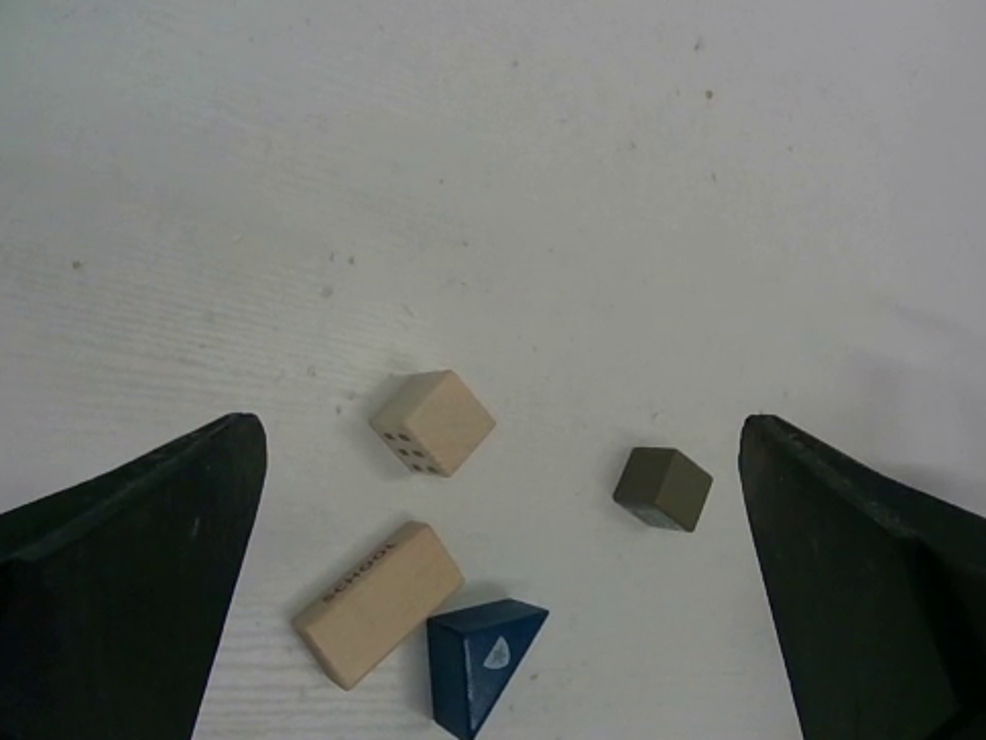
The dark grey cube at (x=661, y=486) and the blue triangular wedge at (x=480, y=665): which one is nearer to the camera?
That would be the blue triangular wedge.
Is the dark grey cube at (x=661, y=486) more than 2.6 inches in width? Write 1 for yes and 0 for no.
0
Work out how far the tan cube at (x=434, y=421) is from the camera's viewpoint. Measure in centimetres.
About 29.4 centimetres from the camera.
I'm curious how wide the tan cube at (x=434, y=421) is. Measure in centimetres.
roughly 3.9 centimetres
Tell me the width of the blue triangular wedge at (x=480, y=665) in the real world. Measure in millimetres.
I'd say 39 millimetres.
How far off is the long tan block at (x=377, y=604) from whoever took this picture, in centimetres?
Roughly 29.0 centimetres.
